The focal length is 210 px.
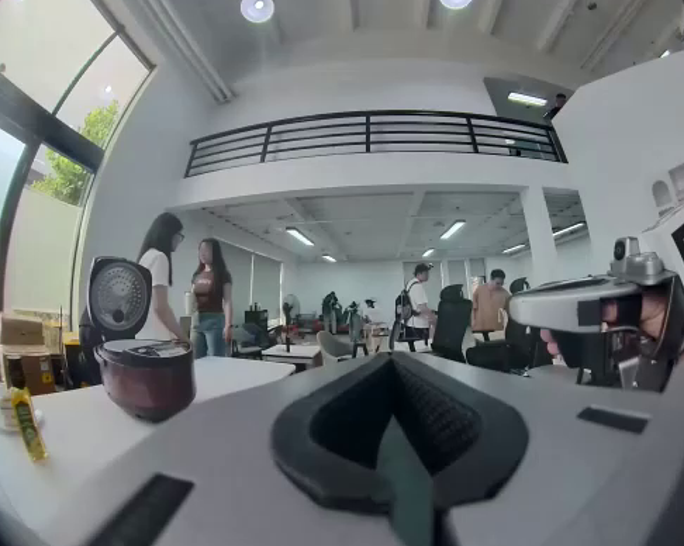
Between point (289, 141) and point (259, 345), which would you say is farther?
point (259, 345)

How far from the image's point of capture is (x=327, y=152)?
2.699 metres

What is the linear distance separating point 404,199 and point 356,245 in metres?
2.993

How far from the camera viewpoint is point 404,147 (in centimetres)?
243.5

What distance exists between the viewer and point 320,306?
6.907m

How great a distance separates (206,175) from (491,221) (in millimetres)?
5350

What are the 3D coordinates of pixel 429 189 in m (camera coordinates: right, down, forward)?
(1.033, -1.002, 2.264)

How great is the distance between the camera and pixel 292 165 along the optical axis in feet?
8.175

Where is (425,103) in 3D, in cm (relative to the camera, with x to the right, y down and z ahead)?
(115.4, -253.8, 241.0)

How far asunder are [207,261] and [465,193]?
348.0cm

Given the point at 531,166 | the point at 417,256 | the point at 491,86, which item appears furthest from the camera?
the point at 417,256

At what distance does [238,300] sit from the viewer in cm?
497.8

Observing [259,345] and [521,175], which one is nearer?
[521,175]

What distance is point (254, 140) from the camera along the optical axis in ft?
9.573

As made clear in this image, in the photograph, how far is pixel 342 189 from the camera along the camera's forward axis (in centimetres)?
240.1

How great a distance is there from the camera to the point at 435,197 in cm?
304.8

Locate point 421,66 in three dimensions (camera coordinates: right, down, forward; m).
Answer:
(1.164, -3.442, 2.411)

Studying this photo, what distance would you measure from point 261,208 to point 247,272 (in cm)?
221.3

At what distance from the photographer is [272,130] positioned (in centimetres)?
288.0

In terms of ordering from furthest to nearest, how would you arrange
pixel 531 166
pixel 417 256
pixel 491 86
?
pixel 417 256, pixel 491 86, pixel 531 166

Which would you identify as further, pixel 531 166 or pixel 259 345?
pixel 259 345

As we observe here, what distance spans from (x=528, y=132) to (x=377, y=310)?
598.2 cm

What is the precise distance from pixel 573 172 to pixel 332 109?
3.697m
